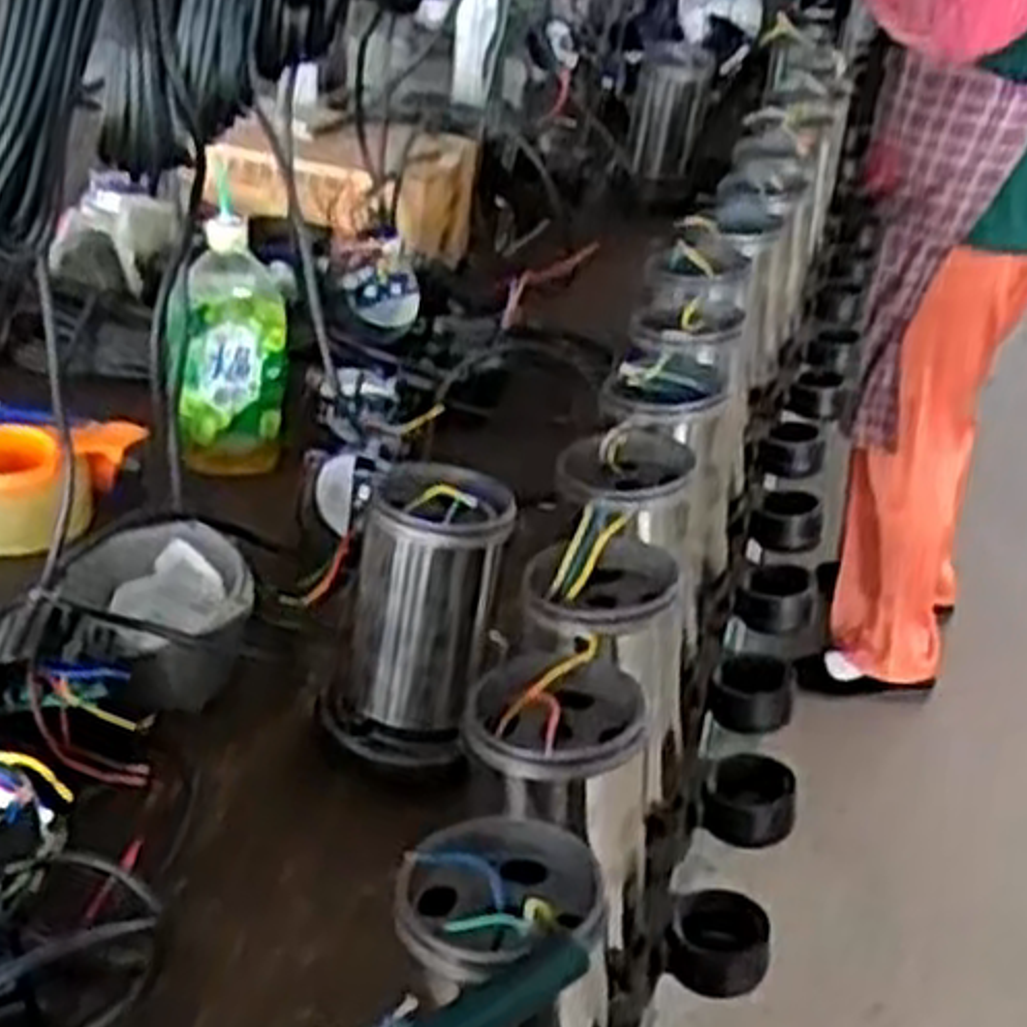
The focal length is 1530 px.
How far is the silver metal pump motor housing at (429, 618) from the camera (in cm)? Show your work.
Edge pixels: (449, 464), (381, 770)
Physical size ≈ 19.8 cm
Size in the image = √((449 - 381)² + (770 - 464)²) = 313 px
Depth = focal length · physical size / size in the image = 1530 · 19.8 / 313 = 96.8 cm
